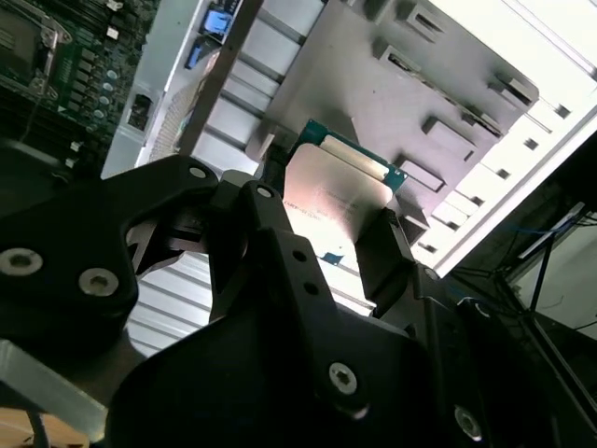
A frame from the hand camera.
[request] please estimate depth for the surface at 516,279
[reply] 129.7 centimeters
[request] please estimate depth for the cpu seen at 337,200
[reply] 14.8 centimeters
[request] please estimate depth for the surface at 352,189
[reply] 14.8 centimeters
[request] please estimate depth for the surface at 547,354
[reply] 110.7 centimeters
[request] please estimate depth for the surface at 216,283
[reply] 10.7 centimeters
